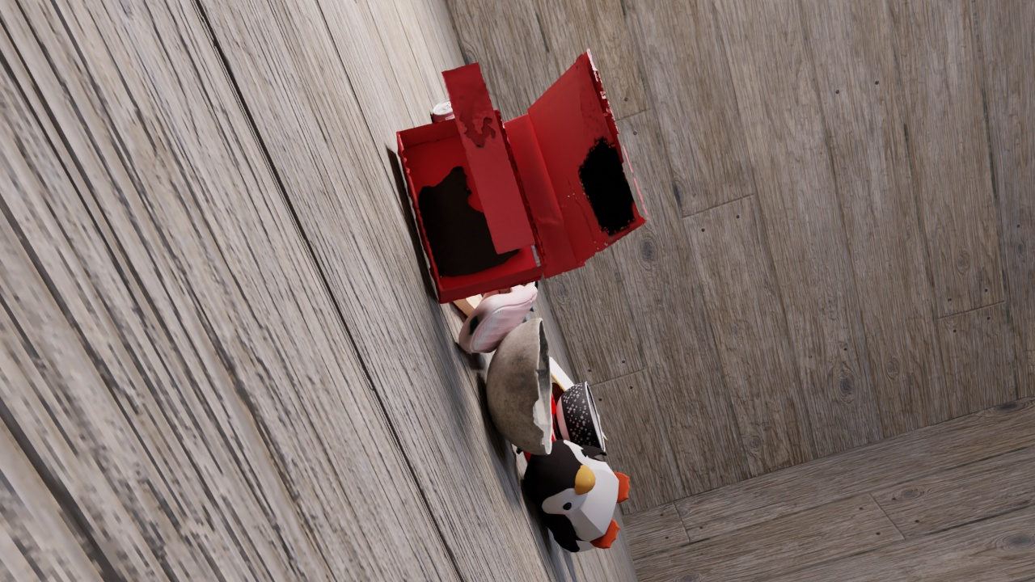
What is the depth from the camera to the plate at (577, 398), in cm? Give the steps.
Opposite edges: (550, 357), (605, 450)
Real span parallel to the image plane ≈ 20.4 cm
Span in pixels = √((605 − 550)² + (450 − 357)²) = 108 px
Focal length ≈ 740 px
Distance = focal length × real span ÷ span in pixels = 740 × 20.4 ÷ 108 = 139.8 cm
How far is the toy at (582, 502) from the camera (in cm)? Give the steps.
Opposite edges: (571, 441), (572, 552)
Real span parallel to the image plane ≈ 16.3 cm
Span in pixels = √((572 − 571)² + (552 − 441)²) = 111 px
Distance = focal length × real span ÷ span in pixels = 740 × 16.3 ÷ 111 = 108.7 cm
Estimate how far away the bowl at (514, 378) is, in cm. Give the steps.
Opposite edges: (533, 318), (536, 454)
Real span parallel to the image plane ≈ 17.9 cm
Span in pixels = √((536 − 533)² + (454 − 318)²) = 136 px
Distance = focal length × real span ÷ span in pixels = 740 × 17.9 ÷ 136 = 97.4 cm
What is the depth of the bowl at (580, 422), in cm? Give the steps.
Opposite edges: (583, 381), (604, 454)
Real span parallel to the image plane ≈ 12.4 cm
Span in pixels = √((604 − 583)² + (454 − 381)²) = 76 px
Distance = focal length × real span ÷ span in pixels = 740 × 12.4 ÷ 76 = 120.7 cm
